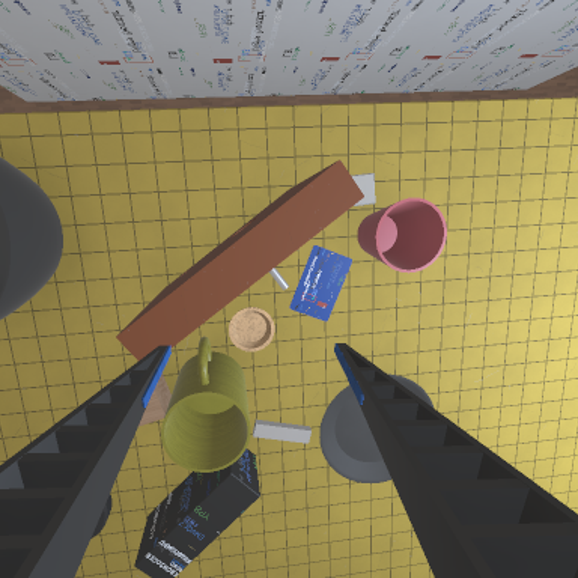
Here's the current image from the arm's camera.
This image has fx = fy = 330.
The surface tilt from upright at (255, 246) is 90°.
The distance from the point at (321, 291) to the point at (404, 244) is 4.4 in.
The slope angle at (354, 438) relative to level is 0°.
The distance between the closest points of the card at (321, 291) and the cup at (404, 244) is 0.7 in.
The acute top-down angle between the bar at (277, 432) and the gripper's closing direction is 11°.
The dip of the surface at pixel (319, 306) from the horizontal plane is 0°.
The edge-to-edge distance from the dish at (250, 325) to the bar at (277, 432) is 4.0 in.
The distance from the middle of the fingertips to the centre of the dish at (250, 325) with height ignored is 2.8 in.
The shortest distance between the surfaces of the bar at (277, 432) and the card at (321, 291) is 5.9 in.
